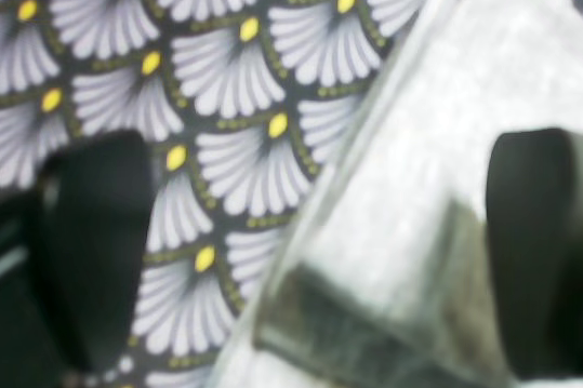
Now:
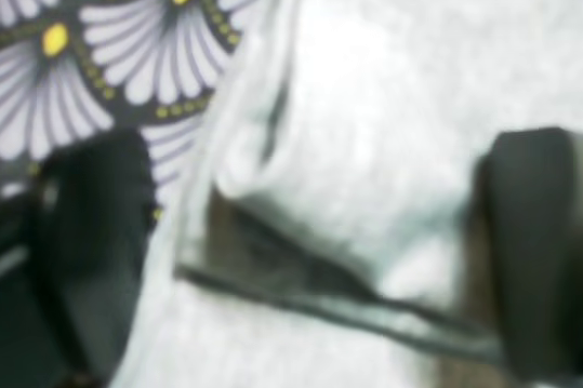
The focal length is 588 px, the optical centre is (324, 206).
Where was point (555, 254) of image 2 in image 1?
on the gripper
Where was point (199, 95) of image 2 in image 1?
[281, 214]
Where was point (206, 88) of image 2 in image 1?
[287, 208]
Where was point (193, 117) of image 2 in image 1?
[275, 231]
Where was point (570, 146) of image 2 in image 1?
on the gripper
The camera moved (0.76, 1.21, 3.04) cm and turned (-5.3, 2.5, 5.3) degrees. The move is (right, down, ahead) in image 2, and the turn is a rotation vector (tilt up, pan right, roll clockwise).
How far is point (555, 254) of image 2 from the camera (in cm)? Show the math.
Same point in image 1: it moves with the camera, so can't triangulate
Depth by eye ≈ 7.8 cm
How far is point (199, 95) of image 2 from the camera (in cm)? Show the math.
Same point in image 1: (281, 214)
Lens distortion: small
Corrected for the turn = (281, 214) rotated by (5.3, -2.5, -5.3) degrees = (253, 165)
Shift in y = 165 − 95 = 70 px
Pixels from centre = 165 − 206 = -41 px
Depth = (focal length × move down − pixels from centre × move ahead) ÷ shift = (588 × 1.21 − (-41) × 3.04) ÷ 70 = (711.48 − (-124.64)) ÷ 70 = 836.12 ÷ 70 = 11.9 cm
